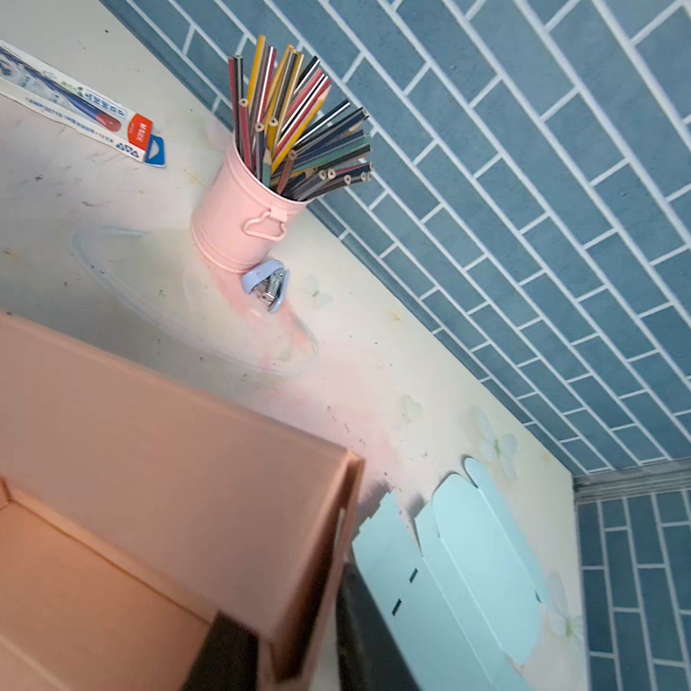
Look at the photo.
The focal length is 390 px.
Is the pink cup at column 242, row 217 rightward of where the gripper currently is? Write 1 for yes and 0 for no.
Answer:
0
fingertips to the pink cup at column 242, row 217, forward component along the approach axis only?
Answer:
Approx. 334 mm
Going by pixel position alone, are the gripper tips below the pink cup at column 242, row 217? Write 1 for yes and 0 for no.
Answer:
1
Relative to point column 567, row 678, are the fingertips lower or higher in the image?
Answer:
Higher
